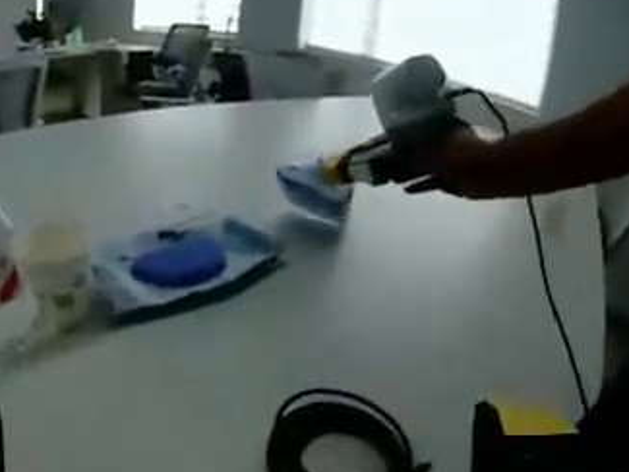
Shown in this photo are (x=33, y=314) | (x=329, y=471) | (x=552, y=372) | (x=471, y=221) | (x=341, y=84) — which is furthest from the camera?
(x=341, y=84)

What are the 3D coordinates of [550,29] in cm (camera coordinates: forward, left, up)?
(176.8, -133.9, 108.1)

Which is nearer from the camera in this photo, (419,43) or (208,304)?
(208,304)

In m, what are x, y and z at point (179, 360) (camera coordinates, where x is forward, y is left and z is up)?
(0.317, 0.110, -0.105)

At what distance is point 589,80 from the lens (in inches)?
66.76

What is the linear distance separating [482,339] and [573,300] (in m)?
0.201

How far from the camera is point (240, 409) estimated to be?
11.33 inches

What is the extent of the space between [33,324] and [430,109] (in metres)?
0.415

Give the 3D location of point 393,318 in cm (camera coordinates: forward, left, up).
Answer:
(41.2, -8.2, -8.4)

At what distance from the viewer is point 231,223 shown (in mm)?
500

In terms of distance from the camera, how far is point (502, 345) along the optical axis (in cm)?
39.1

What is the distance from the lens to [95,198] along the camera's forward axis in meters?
0.536

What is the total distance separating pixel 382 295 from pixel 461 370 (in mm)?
127

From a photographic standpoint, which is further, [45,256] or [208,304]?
[208,304]

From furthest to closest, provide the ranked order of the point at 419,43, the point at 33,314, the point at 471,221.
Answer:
the point at 419,43 → the point at 471,221 → the point at 33,314

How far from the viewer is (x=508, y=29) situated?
1937 millimetres

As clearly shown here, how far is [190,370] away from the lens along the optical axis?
0.311 metres

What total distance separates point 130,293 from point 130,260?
0.209 feet

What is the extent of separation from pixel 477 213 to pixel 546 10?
73.59 inches

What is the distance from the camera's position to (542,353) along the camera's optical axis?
15.20 inches

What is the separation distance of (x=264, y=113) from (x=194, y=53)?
1.894 metres

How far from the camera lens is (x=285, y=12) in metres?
2.825
